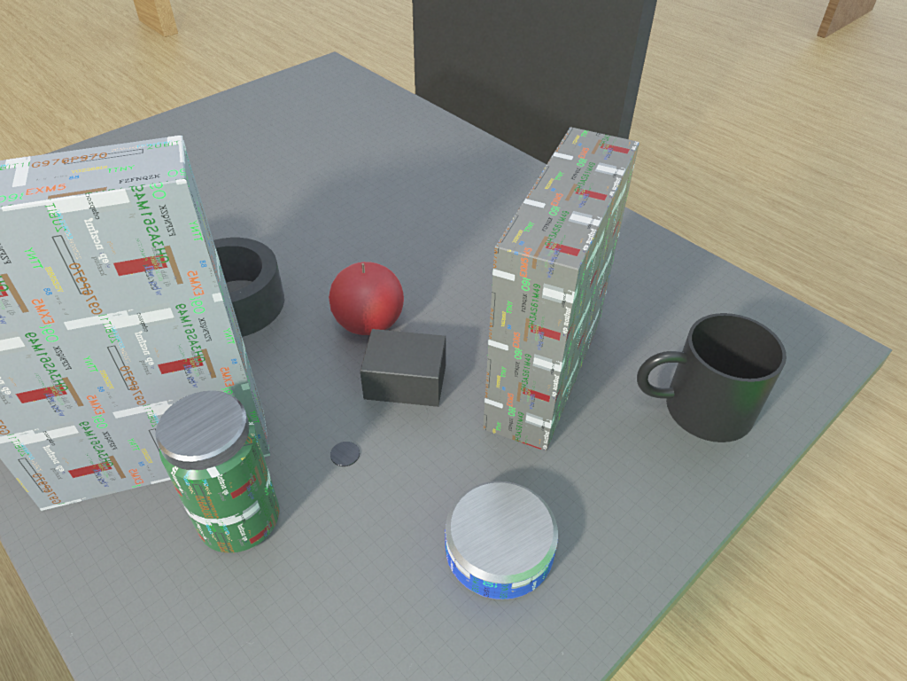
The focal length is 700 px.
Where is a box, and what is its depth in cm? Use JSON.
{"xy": [404, 367], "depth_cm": 62.9}
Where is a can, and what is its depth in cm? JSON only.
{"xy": [500, 540], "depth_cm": 51.8}
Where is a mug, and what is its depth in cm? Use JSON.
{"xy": [711, 391], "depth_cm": 58.7}
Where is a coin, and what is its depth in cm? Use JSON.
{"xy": [344, 454], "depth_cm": 61.0}
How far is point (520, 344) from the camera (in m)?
0.54
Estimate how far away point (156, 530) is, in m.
0.56
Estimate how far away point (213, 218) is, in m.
0.85
